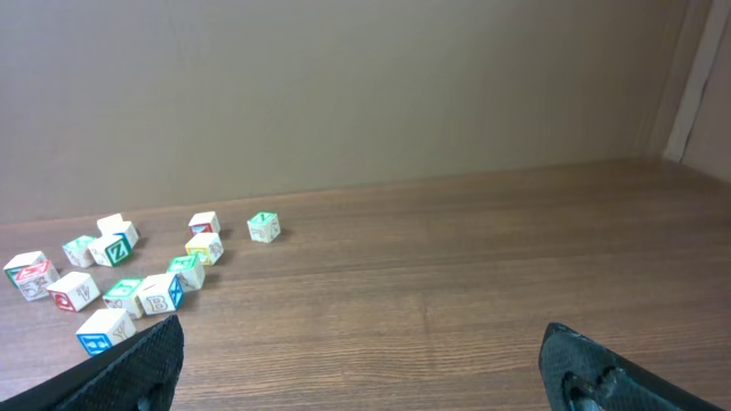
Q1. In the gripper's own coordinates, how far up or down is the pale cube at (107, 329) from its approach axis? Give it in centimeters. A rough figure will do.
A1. The up/down offset of the pale cube at (107, 329) from the tool axis, in the gripper's own frame, is 17 cm down.

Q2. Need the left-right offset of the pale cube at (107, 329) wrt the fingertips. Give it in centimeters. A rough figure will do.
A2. Approximately 23 cm left.

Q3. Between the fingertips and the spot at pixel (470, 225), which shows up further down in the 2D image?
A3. In the 2D image, the fingertips appear further down.

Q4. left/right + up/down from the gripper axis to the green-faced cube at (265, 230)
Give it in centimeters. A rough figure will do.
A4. The gripper should go 13 cm left and 16 cm down.

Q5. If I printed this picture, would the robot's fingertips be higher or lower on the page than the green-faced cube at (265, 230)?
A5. In the picture, the robot's fingertips appear lower than the green-faced cube at (265, 230).

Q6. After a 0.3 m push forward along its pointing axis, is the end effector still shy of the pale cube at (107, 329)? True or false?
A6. false

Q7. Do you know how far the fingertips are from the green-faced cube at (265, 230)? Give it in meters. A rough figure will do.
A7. I'd put it at 0.41 m.

